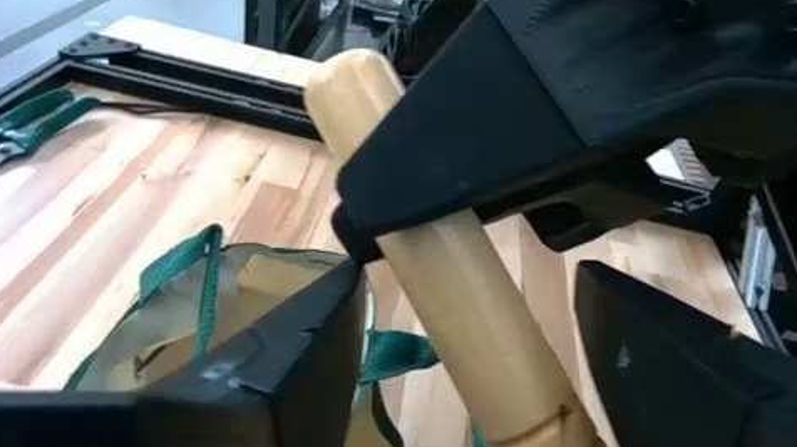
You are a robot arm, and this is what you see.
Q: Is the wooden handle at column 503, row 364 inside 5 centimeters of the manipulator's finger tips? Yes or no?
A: yes
